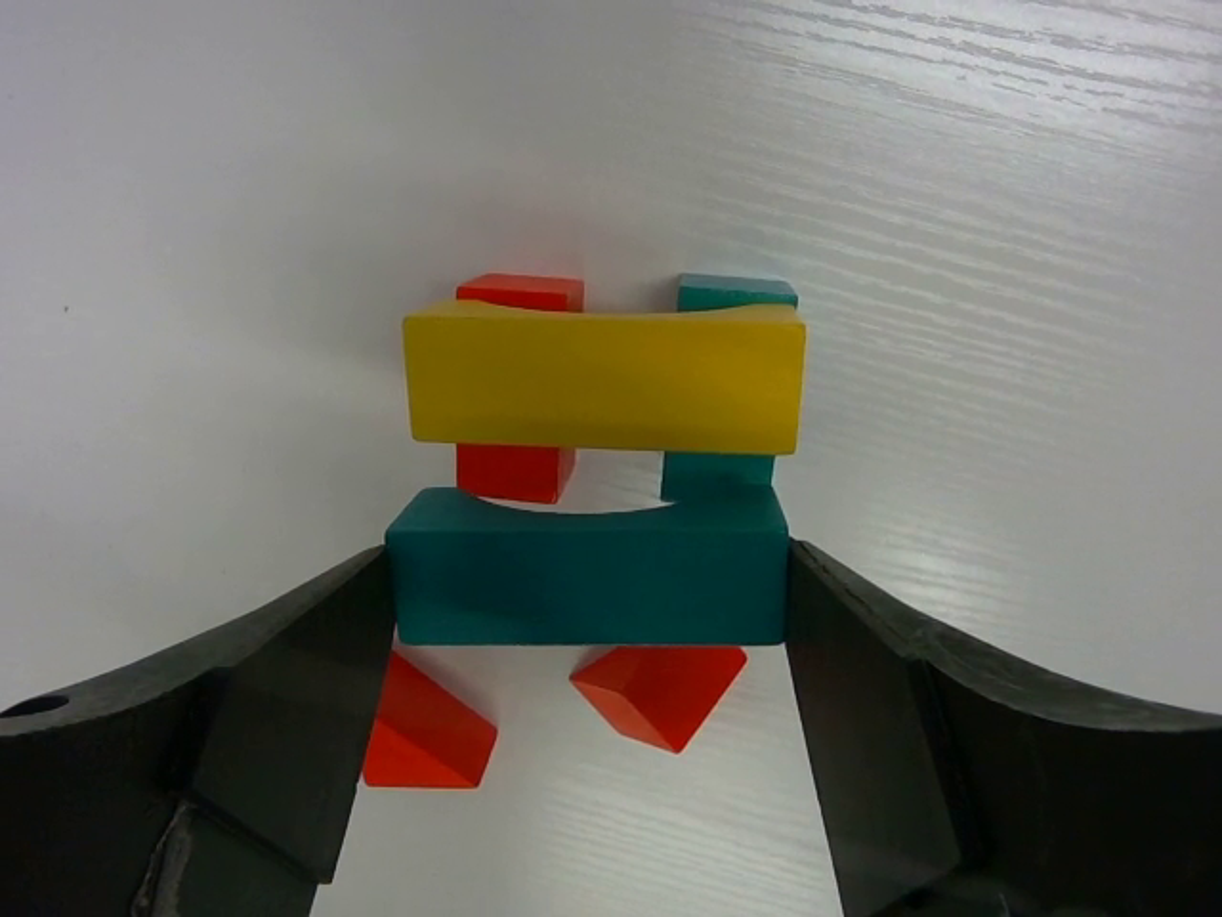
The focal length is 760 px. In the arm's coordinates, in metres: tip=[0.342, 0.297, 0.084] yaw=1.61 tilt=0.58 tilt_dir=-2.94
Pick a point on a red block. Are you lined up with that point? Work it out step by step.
Red block: pixel (655, 692)
Going straight down, the gripper lands at: (588, 561)
Gap right in the image: about 0.010 m
Gap up in the image: about -0.056 m
Image right, in the arm's axes = (cos(yaw), sin(yaw)) = (cos(1.61), sin(1.61)) = (-0.039, 0.999)
Image up, in the arm's axes = (-sin(yaw), cos(yaw)) = (-0.999, -0.039)
Move = gap right * image right + gap up * image up = 0.010 * (-0.039, 0.999) + (-0.056) * (-0.999, -0.039) = (0.056, 0.012) m
New position = tip + move = (0.342, 0.297) + (0.056, 0.012) = (0.398, 0.309) m
Distance to move = sqrt(0.056^2 + 0.012^2) = 0.057 m
Lined up (within 0.02 m)? 0.057 >= 0.02, so no
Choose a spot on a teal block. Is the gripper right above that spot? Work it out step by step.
Teal block: pixel (690, 572)
Going straight down, the gripper lands at: (588, 561)
Gap right in the image: about 0.020 m
Gap up in the image: about 0.000 m
Image right, in the arm's axes = (cos(yaw), sin(yaw)) = (cos(1.61), sin(1.61)) = (-0.039, 0.999)
Image up, in the arm's axes = (-sin(yaw), cos(yaw)) = (-0.999, -0.039)
Move = gap right * image right + gap up * image up = 0.020 * (-0.039, 0.999) + 0.000 * (-0.999, -0.039) = (-0.001, 0.020) m
New position = tip + move = (0.342, 0.297) + (-0.001, 0.020) = (0.341, 0.317) m
Distance to move = sqrt((-0.001)^2 + 0.020^2) = 0.02002 m
Lined up (within 0.02 m)? 0.02002 >= 0.02, so no
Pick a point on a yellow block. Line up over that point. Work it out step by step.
Yellow block: pixel (499, 377)
Going straight down, the gripper lands at: (588, 561)
Gap right in the image: about -0.017 m
Gap up in the image: about 0.037 m
Image right, in the arm's axes = (cos(yaw), sin(yaw)) = (cos(1.61), sin(1.61)) = (-0.039, 0.999)
Image up, in the arm's axes = (-sin(yaw), cos(yaw)) = (-0.999, -0.039)
Move = gap right * image right + gap up * image up = -0.017 * (-0.039, 0.999) + 0.037 * (-0.999, -0.039) = (-0.036, -0.018) m
New position = tip + move = (0.342, 0.297) + (-0.036, -0.018) = (0.306, 0.279) m
Distance to move = sqrt((-0.036)^2 + (-0.018)^2) = 0.040 m
Already lined up (within 0.02 m)? 0.040 >= 0.02, so no
